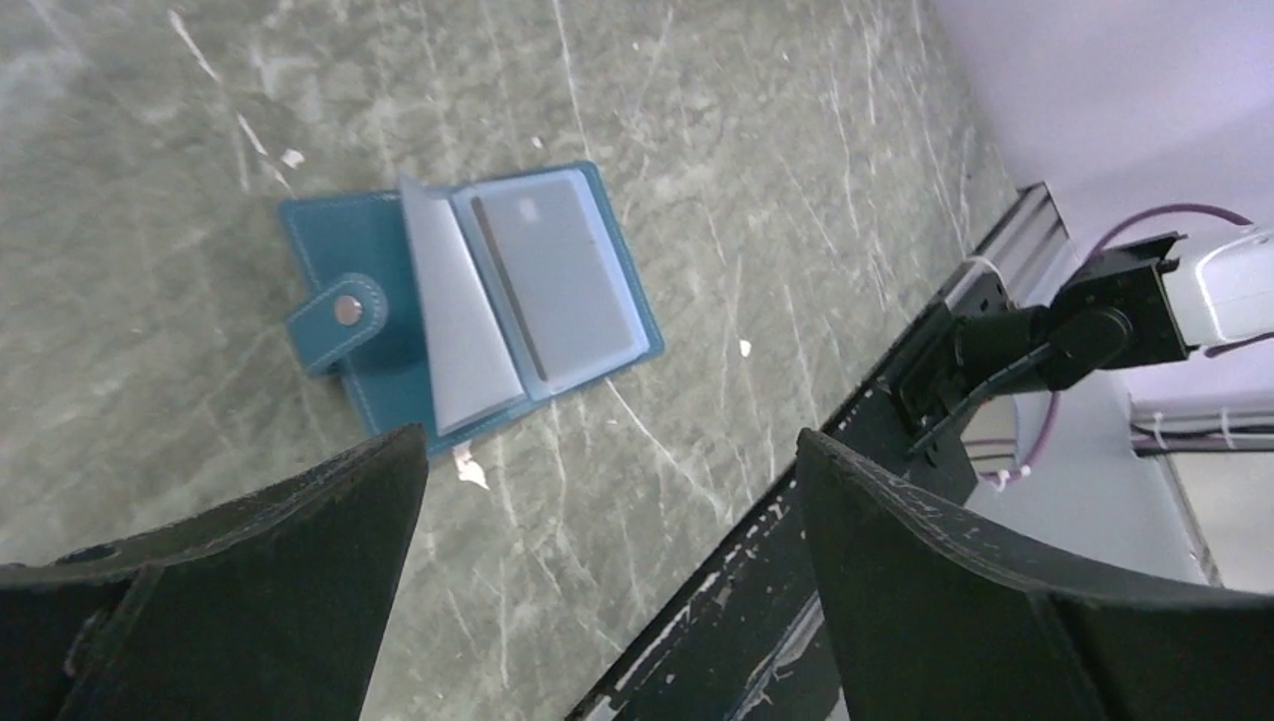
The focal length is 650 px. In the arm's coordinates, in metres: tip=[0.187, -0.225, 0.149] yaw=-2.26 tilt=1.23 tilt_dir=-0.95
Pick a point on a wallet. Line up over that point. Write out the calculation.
Wallet: at (475, 308)
Going straight down, the gripper lands at: (417, 477)
Offset right in the image ≈ 0.012 m
Offset up in the image ≈ 0.068 m
Image right, in the arm's axes = (cos(yaw), sin(yaw)) = (cos(-2.26), sin(-2.26)) = (-0.636, -0.772)
Image up, in the arm's axes = (-sin(yaw), cos(yaw)) = (0.772, -0.636)
Move = offset right × image right + offset up × image up = 0.012 × (-0.636, -0.772) + 0.068 × (0.772, -0.636) = (0.045, -0.053) m
Goal = tip + move = (0.187, -0.225) + (0.045, -0.053) = (0.232, -0.278) m
Length of the move = √(0.045² + (-0.053)²) = 0.070 m
Lined up before the move (within 0.02 m)? 0.070 ≥ 0.02, so no
